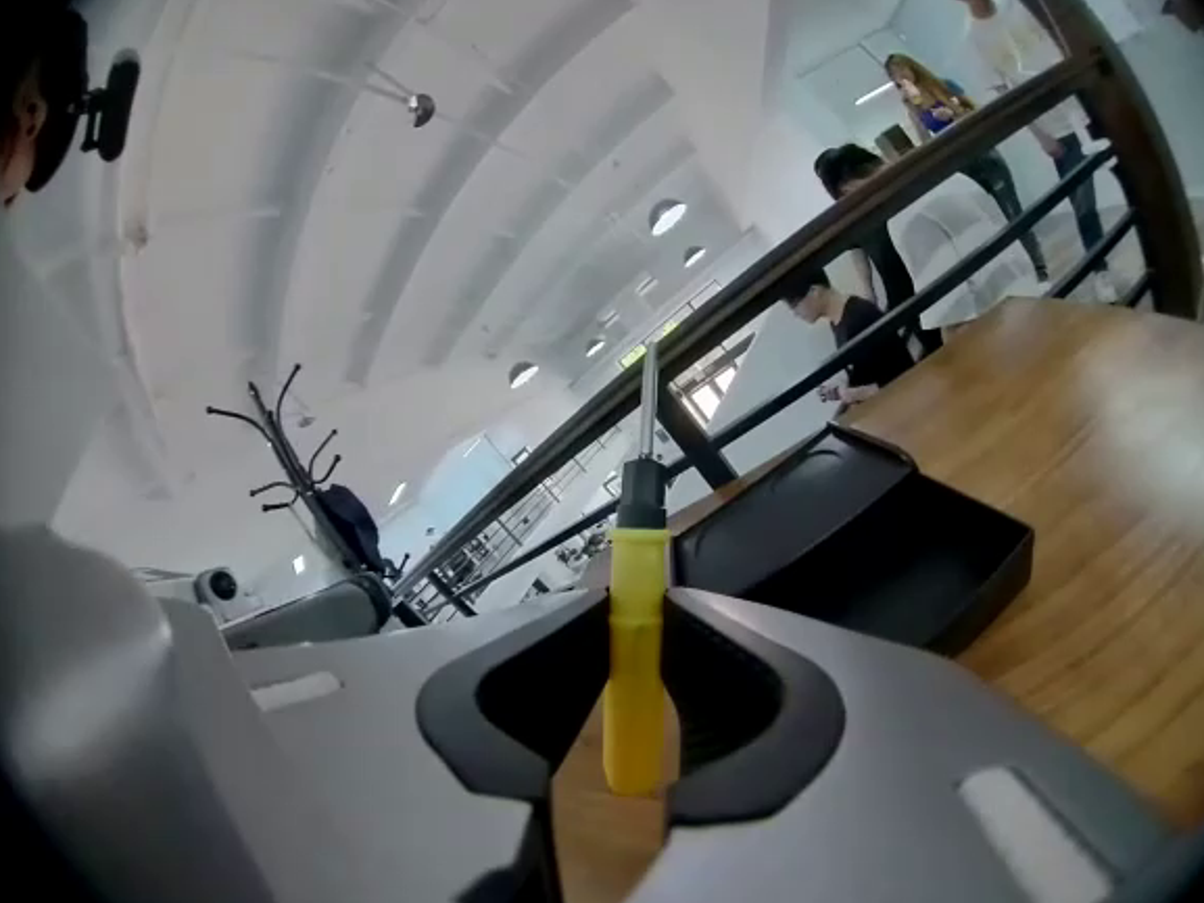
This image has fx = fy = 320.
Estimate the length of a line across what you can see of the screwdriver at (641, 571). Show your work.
True size ≈ 1.9 cm
Endpoints: (612, 571), (666, 572)
Size in the image = √((666 − 612)² + (572 − 571)²) = 54 px
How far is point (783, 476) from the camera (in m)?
0.340
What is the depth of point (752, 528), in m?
0.307
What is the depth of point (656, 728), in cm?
9.1
